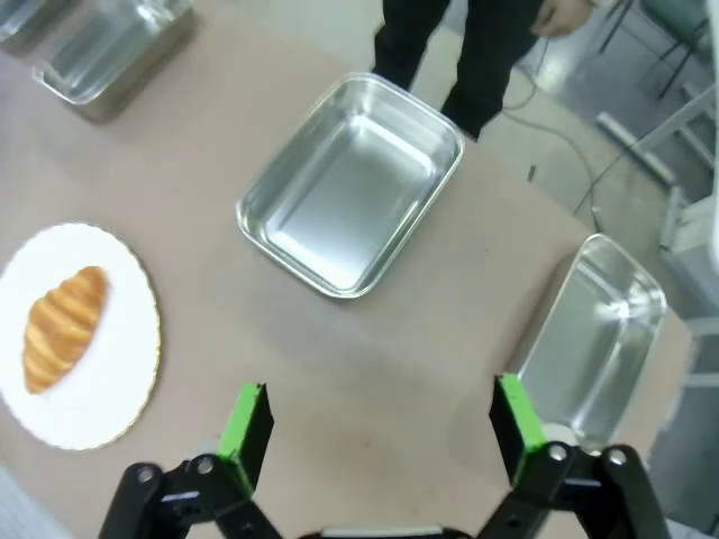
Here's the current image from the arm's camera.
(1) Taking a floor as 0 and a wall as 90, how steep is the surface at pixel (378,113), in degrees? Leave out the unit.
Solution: 78
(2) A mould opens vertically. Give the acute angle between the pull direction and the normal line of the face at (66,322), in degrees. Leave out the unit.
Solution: 20
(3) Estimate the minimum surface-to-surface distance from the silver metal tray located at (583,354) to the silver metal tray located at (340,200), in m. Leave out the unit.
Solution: 0.129
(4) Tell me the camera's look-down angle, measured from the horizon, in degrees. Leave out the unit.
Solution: 78
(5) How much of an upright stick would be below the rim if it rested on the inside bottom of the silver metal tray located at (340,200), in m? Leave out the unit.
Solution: 0.053
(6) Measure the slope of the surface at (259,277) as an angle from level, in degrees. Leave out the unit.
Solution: 0
